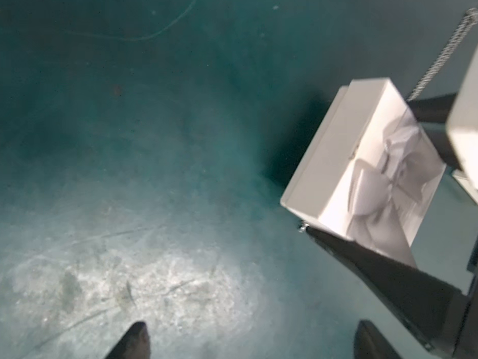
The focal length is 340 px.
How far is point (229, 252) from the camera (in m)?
0.18
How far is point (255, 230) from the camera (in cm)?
19.2
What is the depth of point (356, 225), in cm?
16.8
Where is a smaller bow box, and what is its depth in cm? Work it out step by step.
Location: (360, 190)
Opposite edges: (345, 239), (402, 98)
Apparent size = √((402 - 345)² + (239 - 98)²) = 152 px
Real size ≈ 7.0 cm
Distance from the camera = focal length · real size / apparent size = 340 · 7.0 / 152 = 15.7 cm
